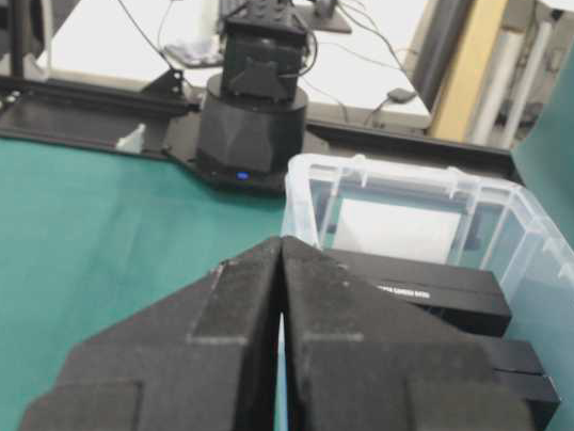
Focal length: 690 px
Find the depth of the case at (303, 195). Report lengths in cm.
46.5 centimeters
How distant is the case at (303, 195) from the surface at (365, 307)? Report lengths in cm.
36.1 centimeters
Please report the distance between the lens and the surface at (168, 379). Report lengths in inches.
3.2 inches
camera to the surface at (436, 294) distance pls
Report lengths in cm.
46.6 centimeters
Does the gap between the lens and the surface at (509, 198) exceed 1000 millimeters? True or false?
False
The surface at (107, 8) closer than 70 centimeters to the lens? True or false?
False
